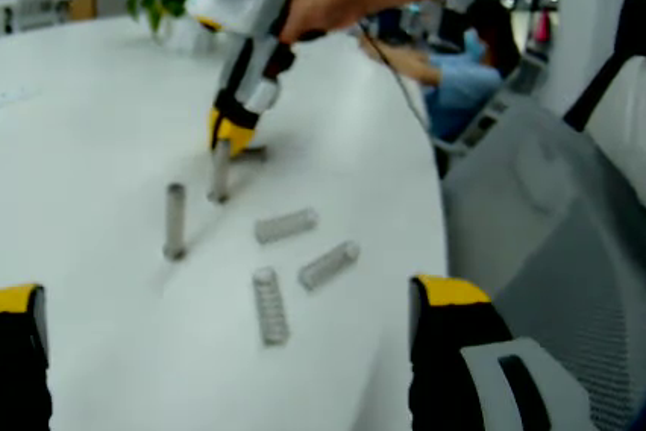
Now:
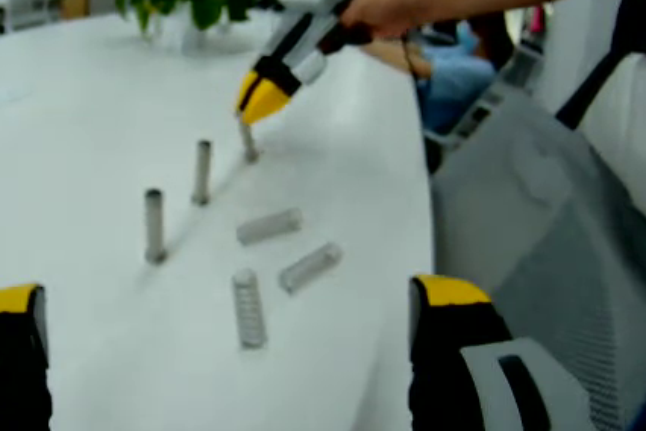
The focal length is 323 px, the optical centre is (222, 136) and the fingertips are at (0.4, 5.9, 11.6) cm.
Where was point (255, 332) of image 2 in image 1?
[277, 328]
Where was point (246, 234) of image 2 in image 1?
[264, 232]
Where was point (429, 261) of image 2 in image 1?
[443, 260]
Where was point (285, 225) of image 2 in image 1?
[302, 224]
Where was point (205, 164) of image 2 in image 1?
[223, 162]
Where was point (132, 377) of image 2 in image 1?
[150, 375]
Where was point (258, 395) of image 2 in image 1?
[279, 391]
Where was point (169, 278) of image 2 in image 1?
[187, 275]
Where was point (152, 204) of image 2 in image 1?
[174, 199]
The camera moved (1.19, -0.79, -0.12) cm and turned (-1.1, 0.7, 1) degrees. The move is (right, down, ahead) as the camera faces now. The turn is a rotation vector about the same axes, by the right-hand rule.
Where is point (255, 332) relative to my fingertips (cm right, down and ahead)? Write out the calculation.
In image 1: (277, 328)
Lens distortion: too large to triangulate
Depth ~ 16.9 cm
Right of the camera ~ 2.0 cm
Down from the camera ~ 11.8 cm
From the fingertips = (right, down, depth) - fingertips = (2.0, 11.8, 16.9) - (0.4, 5.9, 11.6) = (1.6, 5.9, 5.3) cm
Would closing now pinch that exact spot? no
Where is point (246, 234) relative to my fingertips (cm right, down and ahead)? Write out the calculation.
In image 1: (264, 232)
Lens distortion: too large to triangulate
Depth ~ 23.8 cm
Right of the camera ~ 1.8 cm
Down from the camera ~ 7.4 cm
From the fingertips = (right, down, depth) - fingertips = (1.8, 7.4, 23.8) - (0.4, 5.9, 11.6) = (1.4, 1.5, 12.2) cm
Would closing now pinch that exact spot? no
